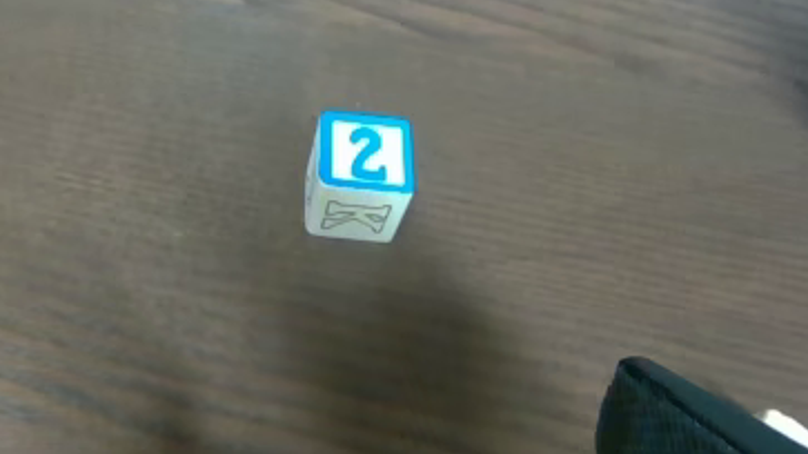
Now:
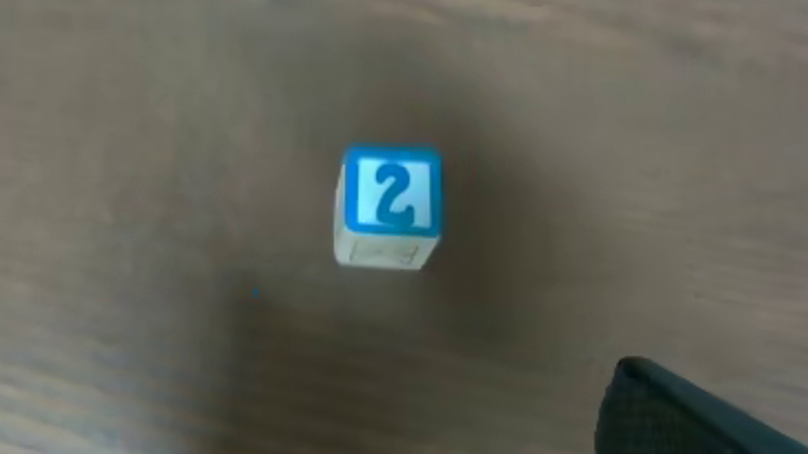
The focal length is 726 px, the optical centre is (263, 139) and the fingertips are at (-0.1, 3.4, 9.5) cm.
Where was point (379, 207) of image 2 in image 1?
[353, 165]
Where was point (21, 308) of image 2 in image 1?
out of view
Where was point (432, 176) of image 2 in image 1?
[404, 140]
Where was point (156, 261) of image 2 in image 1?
[124, 226]
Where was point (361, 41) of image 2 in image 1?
[332, 42]
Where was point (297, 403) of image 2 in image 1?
[264, 365]
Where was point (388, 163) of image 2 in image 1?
[361, 127]
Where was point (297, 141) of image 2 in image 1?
[266, 126]
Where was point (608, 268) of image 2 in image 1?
[573, 246]
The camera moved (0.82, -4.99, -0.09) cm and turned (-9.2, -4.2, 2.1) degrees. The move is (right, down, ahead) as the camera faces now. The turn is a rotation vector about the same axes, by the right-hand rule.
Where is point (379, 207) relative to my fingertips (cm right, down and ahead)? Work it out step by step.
In image 1: (353, 165)
Lens distortion: small
Without the rotation = (353, 165) rotated by (9.2, 4.2, -2.1) degrees = (407, 43)
Shift in y = 43 − 207 = -164 px
Pixels from centre = 43 − 139 = -96 px
Depth = (focal length × move down − pixels from centre × move ahead) / shift = (726 × (-4.99) − (-96) × (-0.09)) / (-164) = (-3622.74 − 8.64) / (-164) = -3631.38 / (-164) = 22.1 cm
Right of the camera = (x − centre x) × depth / focal length = (379 − 263) × 22.1 / 726 = 3.5 cm
Down from the camera = (y − centre y) × depth / focal length = (207 − 139) × 22.1 / 726 = 2.1 cm
From the fingertips = (right, down, depth) − fingertips = (3.5, 2.1, 22.1) − (-0.1, 3.4, 9.5) = (3.6, -1.3, 12.6) cm
Between the fingers? no
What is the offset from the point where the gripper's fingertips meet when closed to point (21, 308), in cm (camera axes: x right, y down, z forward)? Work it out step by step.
In image 1: out of view, so can't triangulate
Depth by eye ≈ 23.5 cm
Right of the camera = (x − centre x) × depth / focal length = (21 − 263) × 23.5 / 726 = -7.8 cm
Down from the camera = (y − centre y) × depth / focal length = (308 − 139) × 23.5 / 726 = 5.5 cm
From the fingertips = (right, down, depth) − fingertips = (-7.8, 5.5, 23.5) − (-0.1, 3.4, 9.5) = (-7.7, 2.1, 14.0) cm
Between the fingers? no
